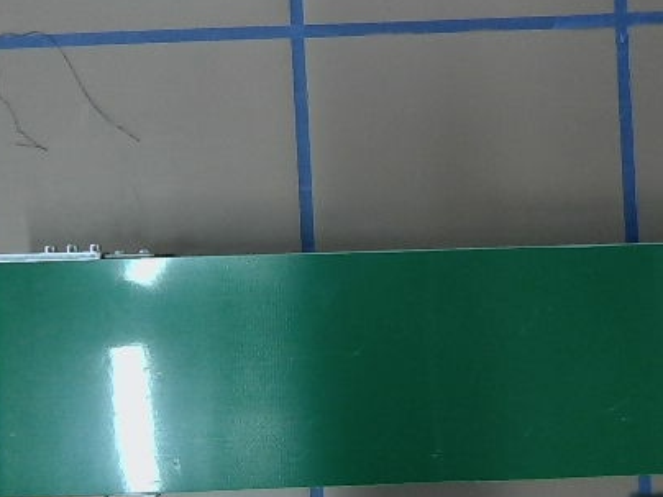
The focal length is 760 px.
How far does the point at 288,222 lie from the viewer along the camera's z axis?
558 millimetres

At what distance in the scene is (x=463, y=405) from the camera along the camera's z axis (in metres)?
0.488

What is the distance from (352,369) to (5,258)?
232mm

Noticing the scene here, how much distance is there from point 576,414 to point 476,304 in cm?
9.5

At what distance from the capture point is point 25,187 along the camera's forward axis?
0.555 meters

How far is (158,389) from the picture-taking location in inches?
19.13

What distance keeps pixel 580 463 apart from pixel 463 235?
0.576ft

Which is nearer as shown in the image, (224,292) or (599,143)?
(224,292)

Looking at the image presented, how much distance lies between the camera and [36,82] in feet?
1.827

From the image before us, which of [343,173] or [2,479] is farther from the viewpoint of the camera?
[343,173]

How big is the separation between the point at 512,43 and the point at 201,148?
0.804 feet

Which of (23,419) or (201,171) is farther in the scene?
(201,171)

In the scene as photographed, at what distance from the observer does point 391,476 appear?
0.486m

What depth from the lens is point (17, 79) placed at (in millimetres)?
557

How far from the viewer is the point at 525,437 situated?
1.601ft

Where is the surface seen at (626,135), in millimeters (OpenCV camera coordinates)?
(220, -85, 565)

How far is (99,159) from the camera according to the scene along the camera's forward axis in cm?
55.7

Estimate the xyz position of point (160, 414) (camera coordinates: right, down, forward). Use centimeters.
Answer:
(-10.9, 10.5, 48.5)

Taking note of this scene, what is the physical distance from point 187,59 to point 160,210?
4.48 inches

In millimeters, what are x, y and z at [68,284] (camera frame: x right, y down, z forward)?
(-168, 23, 486)

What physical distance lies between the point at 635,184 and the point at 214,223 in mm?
314
